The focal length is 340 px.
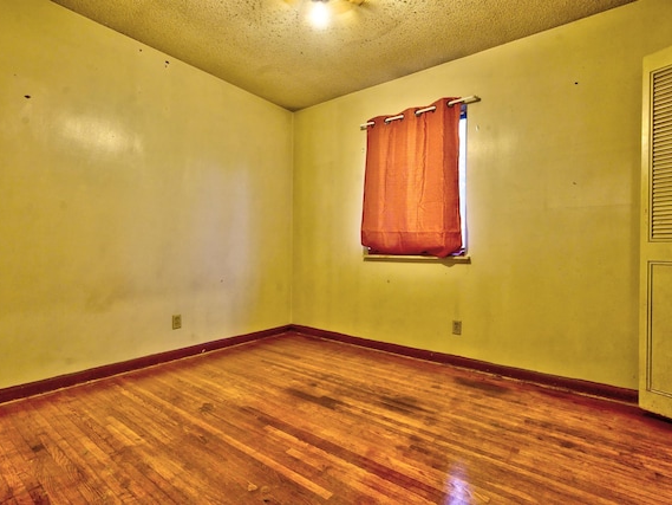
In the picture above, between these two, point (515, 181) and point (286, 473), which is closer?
point (286, 473)

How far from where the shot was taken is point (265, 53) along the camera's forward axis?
9.15 ft

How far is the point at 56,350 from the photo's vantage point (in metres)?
2.30

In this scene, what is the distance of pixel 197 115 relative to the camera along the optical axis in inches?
121

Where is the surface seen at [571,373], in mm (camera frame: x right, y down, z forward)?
(1607, 823, 2314)

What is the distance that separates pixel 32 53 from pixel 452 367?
3656 mm

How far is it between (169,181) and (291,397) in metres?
2.01

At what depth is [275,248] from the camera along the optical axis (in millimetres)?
3834

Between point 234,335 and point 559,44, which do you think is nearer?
point 559,44

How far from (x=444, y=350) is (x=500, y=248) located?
0.95 metres

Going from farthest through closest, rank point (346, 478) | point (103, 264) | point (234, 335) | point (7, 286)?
point (234, 335) → point (103, 264) → point (7, 286) → point (346, 478)

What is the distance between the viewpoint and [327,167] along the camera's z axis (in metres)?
3.70

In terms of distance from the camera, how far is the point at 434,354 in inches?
114

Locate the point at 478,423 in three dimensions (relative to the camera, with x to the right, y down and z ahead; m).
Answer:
(0.77, 0.93, 1.84)

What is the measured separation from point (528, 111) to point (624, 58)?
582 millimetres

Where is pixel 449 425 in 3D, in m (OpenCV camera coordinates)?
(0.61, 0.93, 1.83)

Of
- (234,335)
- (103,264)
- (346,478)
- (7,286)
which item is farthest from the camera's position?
(234,335)

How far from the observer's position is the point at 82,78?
7.89 feet

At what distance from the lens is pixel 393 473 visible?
4.67 ft

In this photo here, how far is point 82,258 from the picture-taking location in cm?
240

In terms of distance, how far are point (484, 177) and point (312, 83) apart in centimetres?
185

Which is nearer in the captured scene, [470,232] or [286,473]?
[286,473]

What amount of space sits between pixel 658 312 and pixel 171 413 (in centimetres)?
277
